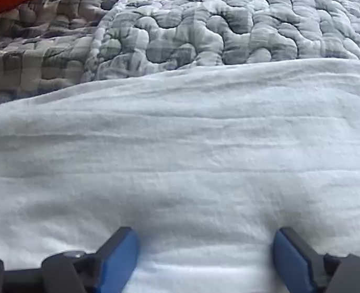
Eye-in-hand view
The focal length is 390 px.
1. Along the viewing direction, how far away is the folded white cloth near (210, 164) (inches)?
7.0
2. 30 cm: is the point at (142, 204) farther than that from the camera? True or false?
False.
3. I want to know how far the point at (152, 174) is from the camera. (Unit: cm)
17.6
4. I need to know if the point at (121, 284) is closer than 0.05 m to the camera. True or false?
False.
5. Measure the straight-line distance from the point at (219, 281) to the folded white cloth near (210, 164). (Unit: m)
0.054
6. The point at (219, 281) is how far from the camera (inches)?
5.8
